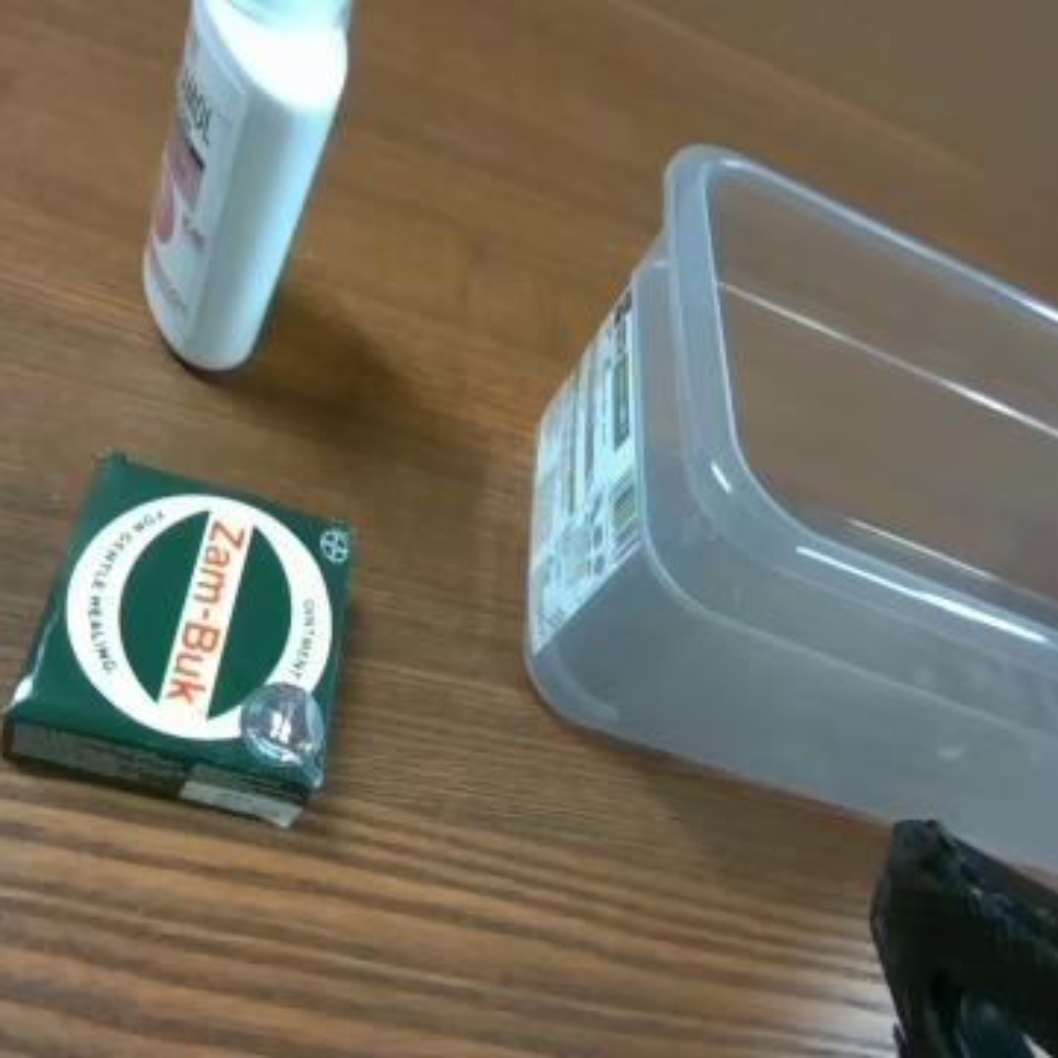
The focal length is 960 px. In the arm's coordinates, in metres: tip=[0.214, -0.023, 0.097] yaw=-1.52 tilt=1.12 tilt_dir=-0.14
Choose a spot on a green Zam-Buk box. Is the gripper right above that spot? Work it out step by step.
Green Zam-Buk box: pixel (174, 692)
Going straight down, the gripper lands at: (194, 1027)
Offset right in the picture ≈ -0.016 m
Offset up in the picture ≈ 0.056 m
Picture right, in the arm's axes = (cos(yaw), sin(yaw)) = (cos(-1.52), sin(-1.52)) = (0.051, -0.999)
Picture up, in the arm's axes = (-sin(yaw), cos(yaw)) = (0.999, 0.051)
Move = offset right × picture right + offset up × picture up = -0.016 × (0.051, -0.999) + 0.056 × (0.999, 0.051) = (0.055, 0.019) m
New position = tip + move = (0.214, -0.023) + (0.055, 0.019) = (0.269, -0.004) m
Distance to move = √(0.055² + 0.019²) = 0.058 m
Lined up (within 0.02 m)? 0.058 ≥ 0.02, so no
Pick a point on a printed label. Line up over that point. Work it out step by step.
Printed label: pixel (207, 116)
Going straight down, the gripper lands at: (194, 1027)
Offset right in the picture ≈ -0.037 m
Offset up in the picture ≈ 0.168 m
Picture right, in the arm's axes = (cos(yaw), sin(yaw)) = (cos(-1.52), sin(-1.52)) = (0.051, -0.999)
Picture up, in the arm's axes = (-sin(yaw), cos(yaw)) = (0.999, 0.051)
Move = offset right × picture right + offset up × picture up = -0.037 × (0.051, -0.999) + 0.168 × (0.999, 0.051) = (0.166, 0.046) m
New position = tip + move = (0.214, -0.023) + (0.166, 0.046) = (0.380, 0.023) m
Distance to move = √(0.166² + 0.046²) = 0.172 m
Lined up already (within 0.02 m)? 0.172 ≥ 0.02, so no
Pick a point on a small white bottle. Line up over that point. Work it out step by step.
Small white bottle: pixel (227, 236)
Going straight down, the gripper lands at: (194, 1027)
Offset right in the picture ≈ -0.026 m (measured parallel to the ground, though from here the point appears right of the landing spot)
Offset up in the picture ≈ 0.164 m
Picture right, in the arm's axes = (cos(yaw), sin(yaw)) = (cos(-1.52), sin(-1.52)) = (0.051, -0.999)
Picture up, in the arm's axes = (-sin(yaw), cos(yaw)) = (0.999, 0.051)
Move = offset right × picture right + offset up × picture up = -0.026 × (0.051, -0.999) + 0.164 × (0.999, 0.051) = (0.163, 0.034) m
New position = tip + move = (0.214, -0.023) + (0.163, 0.034) = (0.377, 0.011) m
Distance to move = √(0.163² + 0.034²) = 0.167 m
Lined up already (within 0.02 m)? 0.167 ≥ 0.02, so no
